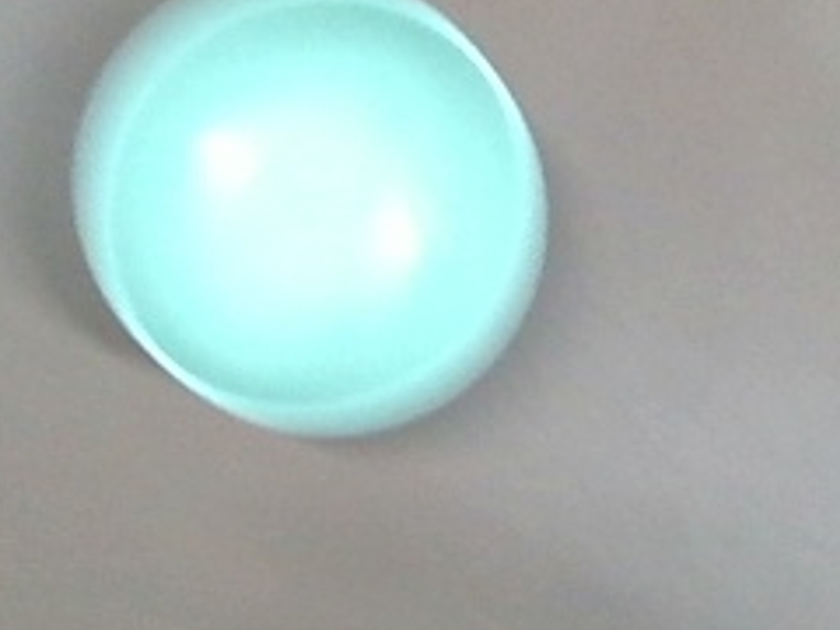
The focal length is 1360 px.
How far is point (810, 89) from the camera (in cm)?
50.1
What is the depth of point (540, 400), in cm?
47.5
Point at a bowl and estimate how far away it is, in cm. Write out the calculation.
Pixel: (306, 162)
Edge pixels: (140, 28), (481, 369)
Span in pixels = sqrt((481 - 140)^2 + (369 - 28)^2) = 482 px
Physical span: about 16.2 cm
Depth = focal length * physical span / span in pixels = 1360 * 16.2 / 482 = 45.7 cm
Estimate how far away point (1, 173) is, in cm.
44.0
